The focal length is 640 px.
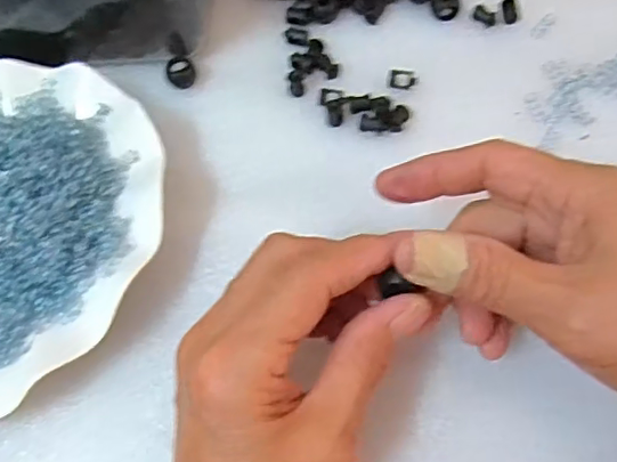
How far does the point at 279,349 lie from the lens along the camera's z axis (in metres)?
0.208

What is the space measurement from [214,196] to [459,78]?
5.74 inches

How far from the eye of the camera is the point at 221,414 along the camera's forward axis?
20.4 cm

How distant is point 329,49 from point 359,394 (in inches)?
8.20

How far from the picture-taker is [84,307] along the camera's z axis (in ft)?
0.916

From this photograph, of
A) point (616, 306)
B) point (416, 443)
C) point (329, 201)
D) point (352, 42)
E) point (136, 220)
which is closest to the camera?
point (616, 306)

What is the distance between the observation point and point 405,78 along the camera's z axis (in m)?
0.340

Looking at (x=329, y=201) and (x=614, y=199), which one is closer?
(x=614, y=199)

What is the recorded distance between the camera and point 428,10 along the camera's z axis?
366mm

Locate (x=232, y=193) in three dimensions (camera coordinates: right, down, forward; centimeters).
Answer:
(-3.8, -1.9, 32.1)

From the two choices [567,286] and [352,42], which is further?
[352,42]

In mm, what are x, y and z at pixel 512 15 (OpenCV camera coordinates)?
(116, -123, 360)

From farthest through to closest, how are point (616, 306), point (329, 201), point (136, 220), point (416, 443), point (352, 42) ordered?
point (352, 42), point (329, 201), point (136, 220), point (416, 443), point (616, 306)

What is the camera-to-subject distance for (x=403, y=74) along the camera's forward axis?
0.340 metres

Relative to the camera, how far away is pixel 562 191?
21.5 centimetres

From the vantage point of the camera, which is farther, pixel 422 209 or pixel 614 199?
pixel 422 209

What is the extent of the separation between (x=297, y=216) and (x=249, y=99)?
7.6 cm

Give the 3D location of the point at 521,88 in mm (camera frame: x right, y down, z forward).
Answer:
(113, -76, 337)

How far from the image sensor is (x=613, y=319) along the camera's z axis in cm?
19.6

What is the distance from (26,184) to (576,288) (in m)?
0.225

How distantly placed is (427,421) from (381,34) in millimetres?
213

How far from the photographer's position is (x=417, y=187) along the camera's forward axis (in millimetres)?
248

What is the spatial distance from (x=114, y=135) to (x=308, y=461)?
19.1cm
